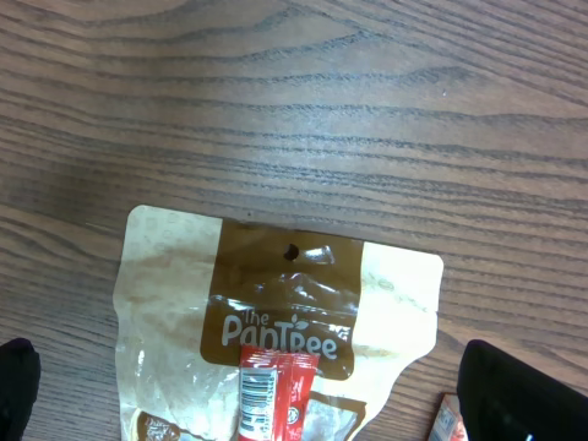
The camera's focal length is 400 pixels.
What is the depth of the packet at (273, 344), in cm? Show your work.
Actual span: about 13.8 cm
Edges: (119, 320), (405, 365)
Apparent span = sqrt((405 - 119)^2 + (365 - 320)^2) = 290 px
Depth = focal length * actual span / apparent span = 400 * 13.8 / 290 = 19.0 cm
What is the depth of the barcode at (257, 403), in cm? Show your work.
Actual span: about 1.4 cm
Edges: (241, 403), (274, 404)
Apparent span = sqrt((274 - 241)^2 + (404 - 403)^2) = 33 px
Depth = focal length * actual span / apparent span = 400 * 1.4 / 33 = 17.0 cm
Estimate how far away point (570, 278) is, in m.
0.208
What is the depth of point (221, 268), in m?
0.183
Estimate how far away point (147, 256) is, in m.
0.186
